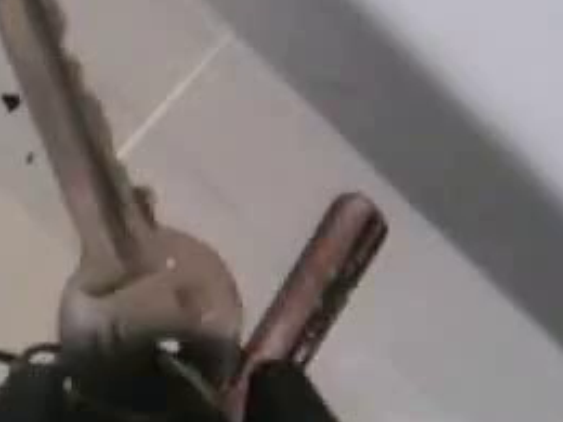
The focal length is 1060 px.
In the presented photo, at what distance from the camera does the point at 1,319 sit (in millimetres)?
261

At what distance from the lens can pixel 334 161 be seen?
0.291 metres

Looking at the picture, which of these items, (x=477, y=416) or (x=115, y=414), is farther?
(x=477, y=416)

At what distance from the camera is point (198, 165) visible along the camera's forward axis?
277mm

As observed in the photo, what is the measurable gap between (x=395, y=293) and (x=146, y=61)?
0.092 metres

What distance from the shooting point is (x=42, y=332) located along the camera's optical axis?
0.869 ft

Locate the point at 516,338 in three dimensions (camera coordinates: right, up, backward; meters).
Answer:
(0.064, -0.035, -0.308)

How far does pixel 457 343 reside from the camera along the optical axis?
0.302 m

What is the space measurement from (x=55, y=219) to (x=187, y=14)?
0.210ft

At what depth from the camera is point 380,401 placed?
11.56 inches

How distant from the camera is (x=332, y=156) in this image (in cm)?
29.1

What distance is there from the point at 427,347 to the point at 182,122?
91 mm

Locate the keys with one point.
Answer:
(105,228)

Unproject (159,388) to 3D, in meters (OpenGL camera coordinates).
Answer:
(-0.013, -0.018, -0.111)

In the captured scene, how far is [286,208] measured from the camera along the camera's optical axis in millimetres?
286

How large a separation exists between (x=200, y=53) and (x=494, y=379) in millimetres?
121
